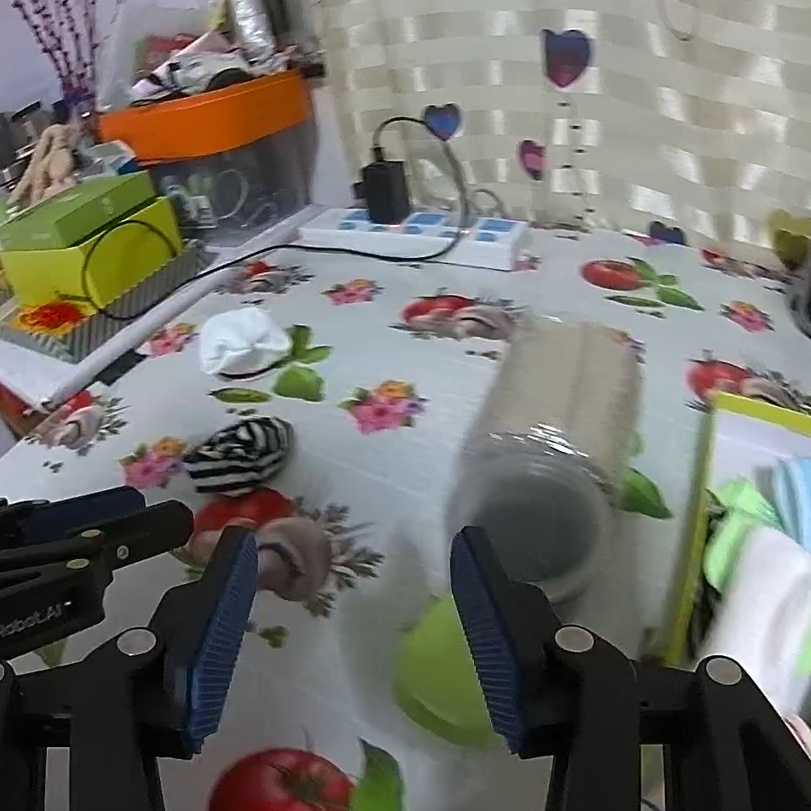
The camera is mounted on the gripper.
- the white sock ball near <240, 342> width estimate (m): 0.069
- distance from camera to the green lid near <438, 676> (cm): 15.6
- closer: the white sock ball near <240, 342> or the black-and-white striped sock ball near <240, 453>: black-and-white striped sock ball
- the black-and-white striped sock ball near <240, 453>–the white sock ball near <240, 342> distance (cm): 10.5
